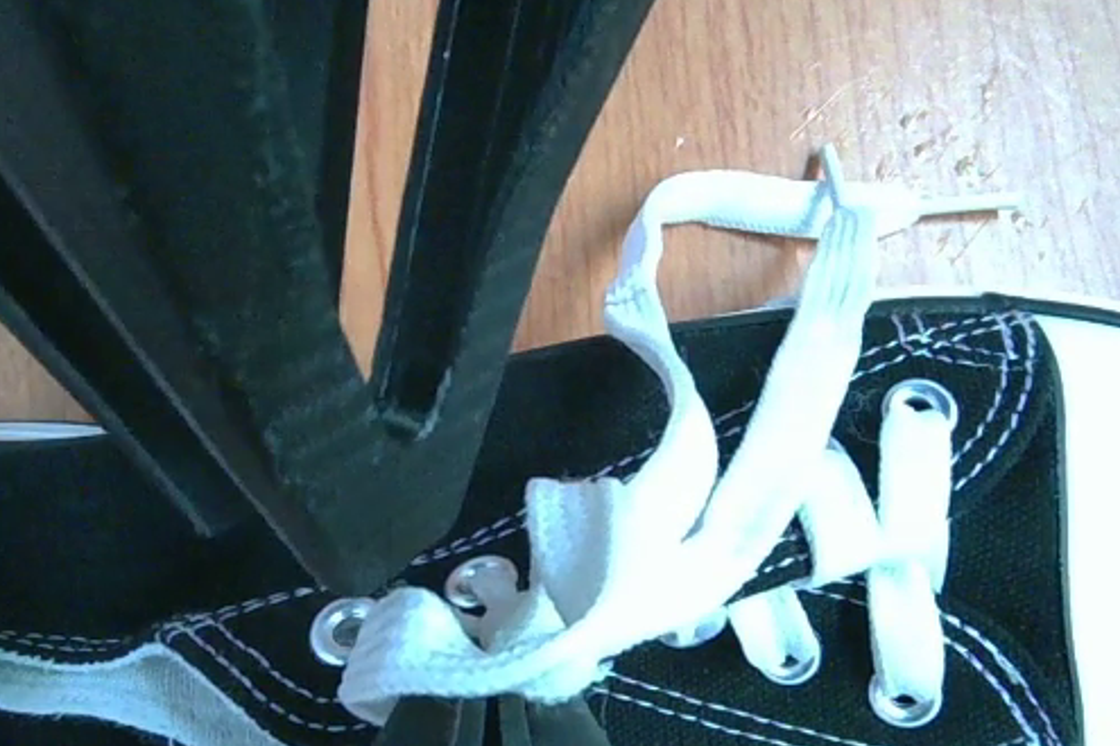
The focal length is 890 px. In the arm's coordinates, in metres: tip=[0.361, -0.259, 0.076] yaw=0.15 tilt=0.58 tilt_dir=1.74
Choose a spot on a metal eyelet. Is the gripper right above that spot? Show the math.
Metal eyelet: pixel (338, 625)
Going straight down, the gripper lands at: (494, 700)
Error right in the picture ≈ -0.019 m
Error up in the picture ≈ 0.006 m
Picture right, in the arm's axes = (cos(yaw), sin(yaw)) = (cos(0.15), sin(0.15)) = (0.989, 0.149)
Picture up, in the arm's axes = (-sin(yaw), cos(yaw)) = (-0.149, 0.989)
Move = error right · picture right + error up · picture up = -0.019 · (0.989, 0.149) + 0.006 · (-0.149, 0.989) = (-0.020, 0.003) m
Goal = tip + move = (0.361, -0.259) + (-0.020, 0.003) = (0.341, -0.256) m
Length of the move = √((-0.020)² + 0.003²) = 0.02022 m
Lined up (within 0.02 m)? 0.02022 ≥ 0.02, so no
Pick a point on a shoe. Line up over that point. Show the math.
Shoe: pixel (940, 670)
Going straight down, the gripper lands at: (494, 700)
Error right in the picture ≈ 0.061 m
Error up in the picture ≈ -0.001 m
Picture right, in the arm's axes = (cos(yaw), sin(yaw)) = (cos(0.15), sin(0.15)) = (0.989, 0.149)
Picture up, in the arm's axes = (-sin(yaw), cos(yaw)) = (-0.149, 0.989)
Move = error right · picture right + error up · picture up = 0.061 · (0.989, 0.149) + (-0.001) · (-0.149, 0.989) = (0.060, 0.008) m
Goal = tip + move = (0.361, -0.259) + (0.060, 0.008) = (0.421, -0.251) m
Length of the move = √(0.060² + 0.008²) = 0.061 m
Lined up to begin with (within 0.02 m)? 0.061 ≥ 0.02, so no
